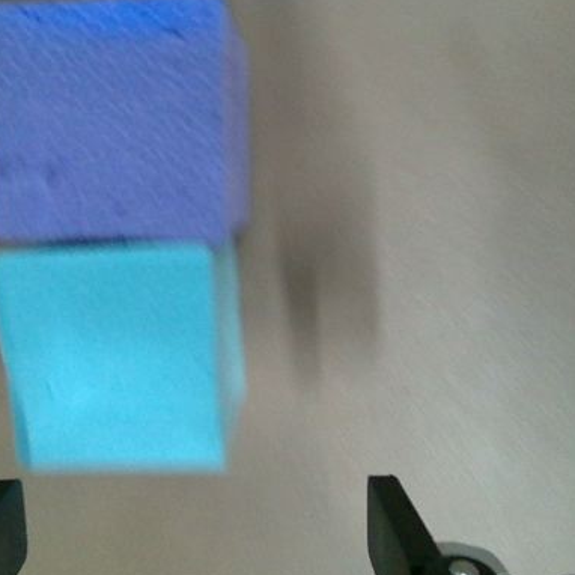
> Which is nearer to the fingers' tips: the purple block at (x=113, y=118) or the light blue block at (x=119, y=351)?
The light blue block.
